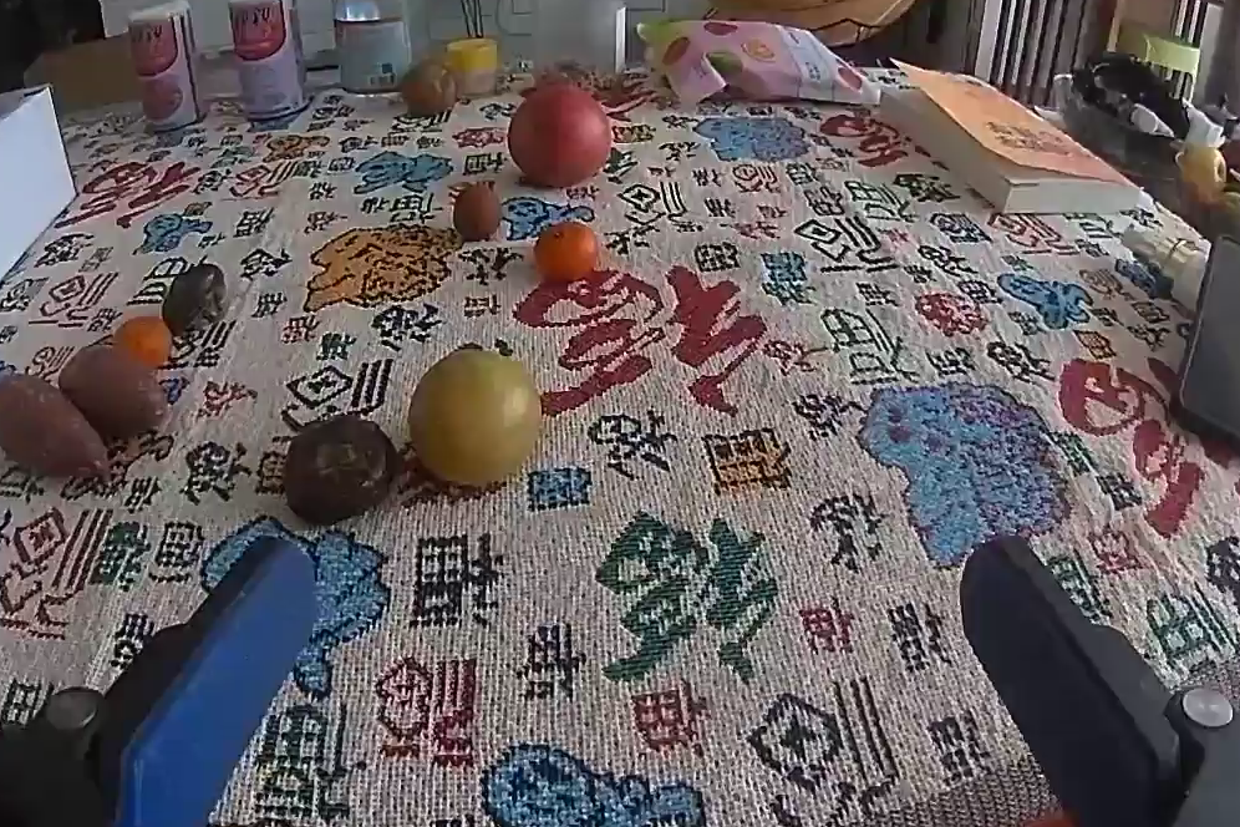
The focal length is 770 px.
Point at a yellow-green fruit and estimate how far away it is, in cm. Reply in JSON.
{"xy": [472, 417], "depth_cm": 26.8}
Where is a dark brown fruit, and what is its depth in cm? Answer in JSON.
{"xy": [44, 434], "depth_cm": 25.7}
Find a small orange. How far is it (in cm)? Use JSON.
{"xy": [569, 248], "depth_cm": 40.1}
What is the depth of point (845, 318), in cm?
38.5
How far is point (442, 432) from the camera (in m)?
0.267
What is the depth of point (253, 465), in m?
0.290
